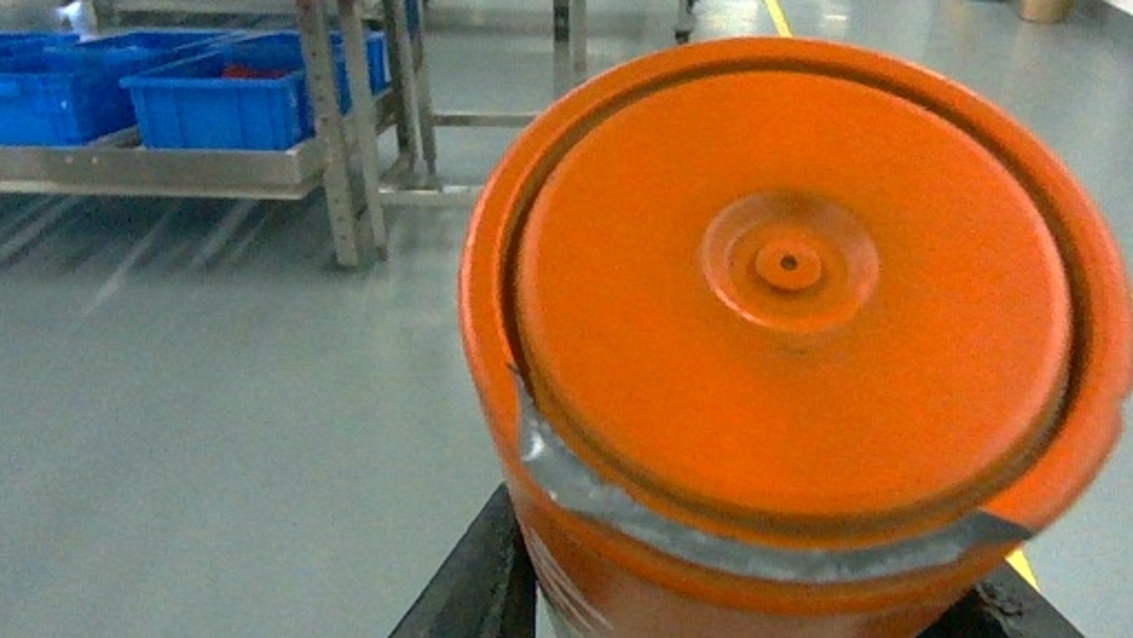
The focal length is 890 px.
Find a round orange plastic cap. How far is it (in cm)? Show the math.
Location: (782, 384)
Edges: (552, 105), (961, 594)
Apparent span = √((961 - 552)² + (594 - 105)²) = 637 px
Real span ≈ 4.7 cm
Depth = focal length · real span / apparent span = 890 · 4.7 / 637 = 6.6 cm
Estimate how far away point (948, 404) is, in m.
0.062
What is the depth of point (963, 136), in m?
0.067
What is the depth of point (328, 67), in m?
1.925
